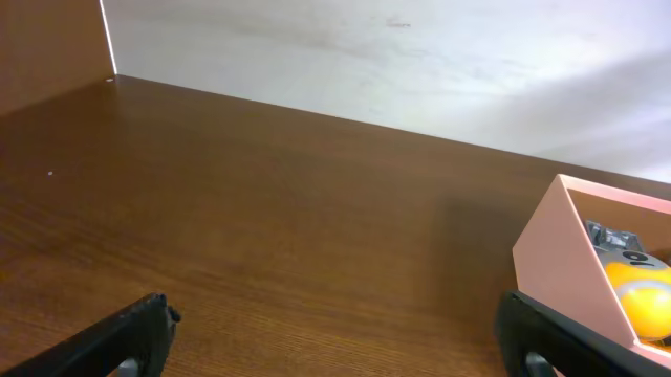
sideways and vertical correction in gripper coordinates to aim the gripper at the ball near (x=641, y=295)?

right 20.0 centimetres / down 8.7 centimetres

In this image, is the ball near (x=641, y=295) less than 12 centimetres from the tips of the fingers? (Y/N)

N

